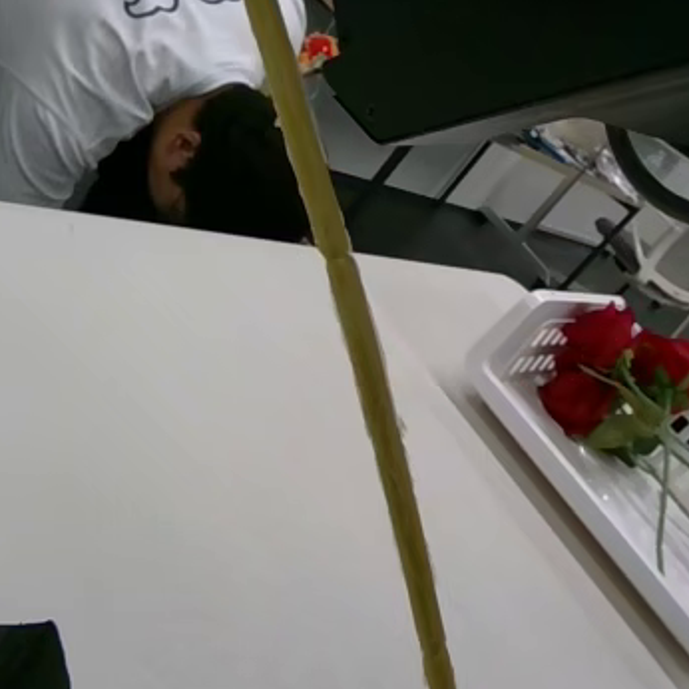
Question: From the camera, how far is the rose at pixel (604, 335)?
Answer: The distance between the lens and the rose at pixel (604, 335) is 788 mm.

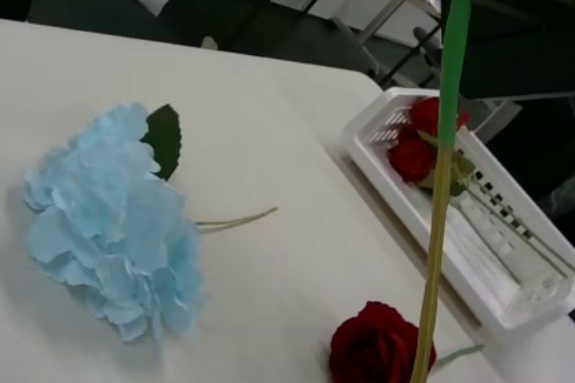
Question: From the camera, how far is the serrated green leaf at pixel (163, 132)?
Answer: The distance between the lens and the serrated green leaf at pixel (163, 132) is 409 mm.

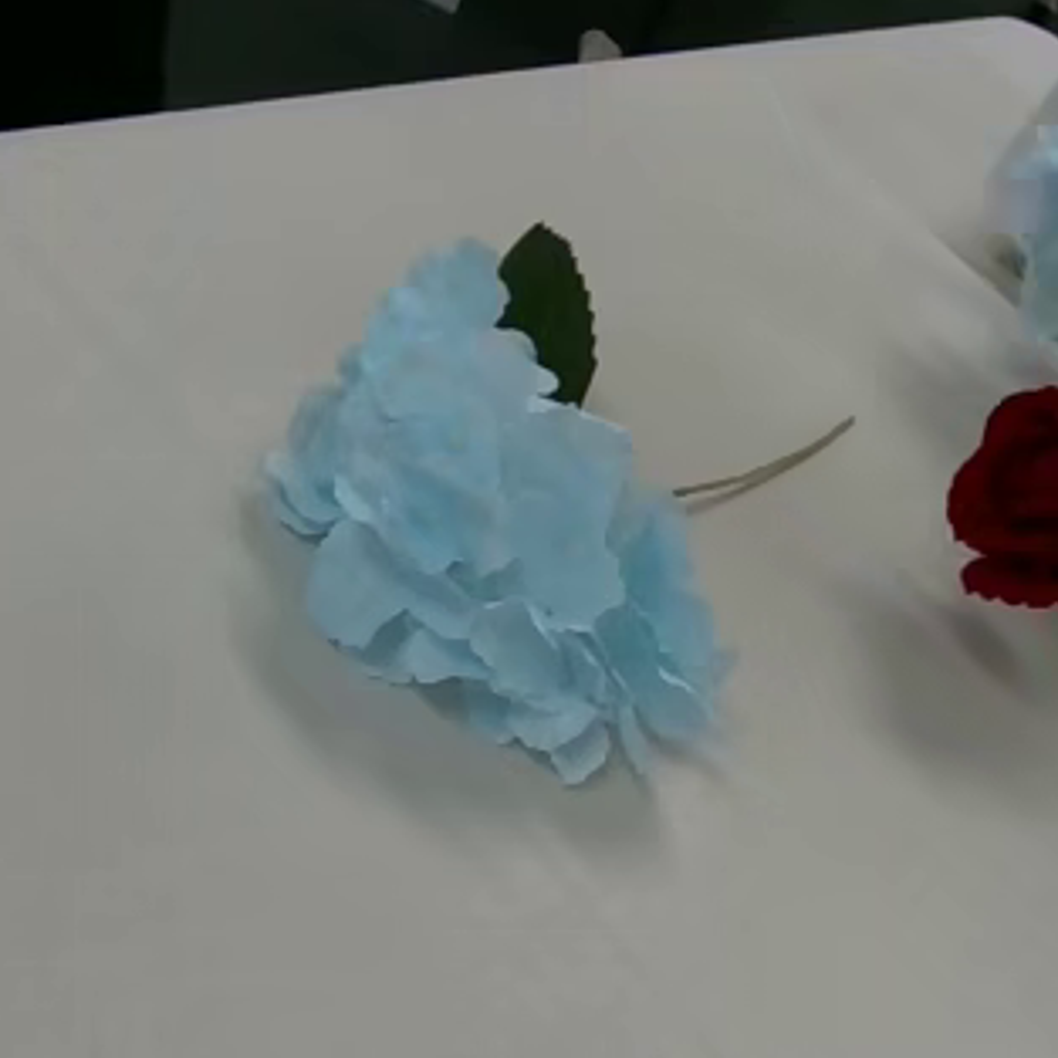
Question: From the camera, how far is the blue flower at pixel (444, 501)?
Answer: The distance between the lens and the blue flower at pixel (444, 501) is 363 mm.

